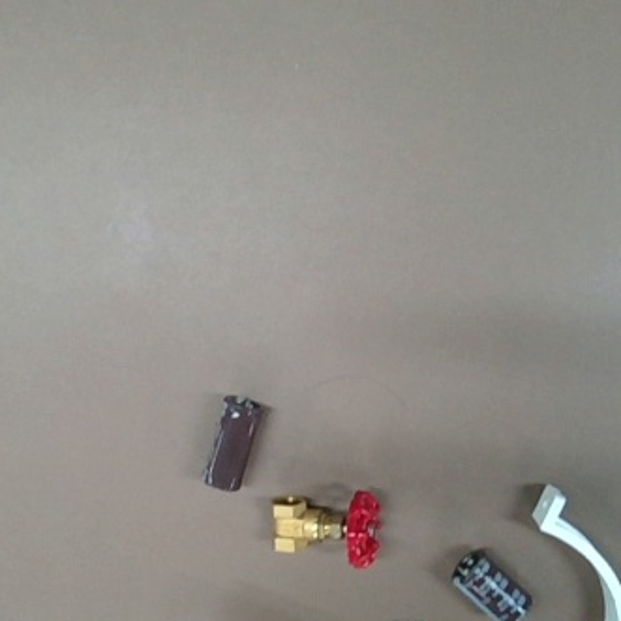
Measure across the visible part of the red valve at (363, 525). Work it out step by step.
True size ≈ 5.0 cm
Endpoints: (363, 490), (363, 567)
Size in pixels = 567 − 490 = 77 px
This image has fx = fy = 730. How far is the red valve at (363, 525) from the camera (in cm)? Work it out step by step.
Depth = focal length × true size ÷ size in pixels = 730 × 5.0 ÷ 77 = 47.4 cm
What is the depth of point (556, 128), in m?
0.461
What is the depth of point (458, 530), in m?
0.508
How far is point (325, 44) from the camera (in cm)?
47.6
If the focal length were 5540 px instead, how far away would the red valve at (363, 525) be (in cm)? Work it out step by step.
Depth = focal length × true size ÷ size in pixels = 5540 × 5.0 ÷ 77 = 359.7 cm
